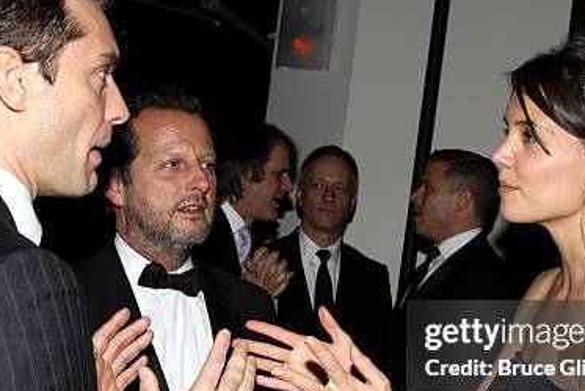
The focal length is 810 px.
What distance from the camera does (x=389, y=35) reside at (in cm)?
434

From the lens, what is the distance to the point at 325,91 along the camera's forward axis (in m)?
4.47

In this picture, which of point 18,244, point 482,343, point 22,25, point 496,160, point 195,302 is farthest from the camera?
point 482,343

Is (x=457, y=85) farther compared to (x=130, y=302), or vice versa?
(x=457, y=85)

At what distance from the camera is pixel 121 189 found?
8.03 ft

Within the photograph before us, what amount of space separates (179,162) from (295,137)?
220 centimetres

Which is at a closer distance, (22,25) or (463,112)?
(22,25)

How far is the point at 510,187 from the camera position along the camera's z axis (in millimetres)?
1951

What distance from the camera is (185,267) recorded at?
240 cm

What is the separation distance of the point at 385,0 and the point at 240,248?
1.52m

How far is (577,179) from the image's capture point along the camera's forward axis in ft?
6.14

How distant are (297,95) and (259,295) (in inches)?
88.2

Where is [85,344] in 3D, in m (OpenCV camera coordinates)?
(-0.31, 0.22, 1.23)

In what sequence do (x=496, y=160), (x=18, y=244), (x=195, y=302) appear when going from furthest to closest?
(x=195, y=302) → (x=496, y=160) → (x=18, y=244)

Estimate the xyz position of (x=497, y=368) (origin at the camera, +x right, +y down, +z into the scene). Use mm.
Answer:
(537, 450, 2088)

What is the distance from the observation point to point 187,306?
2.33 m

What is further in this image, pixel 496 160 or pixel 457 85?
pixel 457 85

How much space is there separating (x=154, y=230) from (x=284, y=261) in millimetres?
1529

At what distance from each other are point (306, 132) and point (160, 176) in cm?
222

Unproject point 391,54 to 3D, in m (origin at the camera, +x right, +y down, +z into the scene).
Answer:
(0.52, -0.74, 4.34)

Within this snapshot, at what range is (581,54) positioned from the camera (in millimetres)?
1896

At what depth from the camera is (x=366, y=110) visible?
4.34m

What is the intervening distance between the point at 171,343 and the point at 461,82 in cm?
259
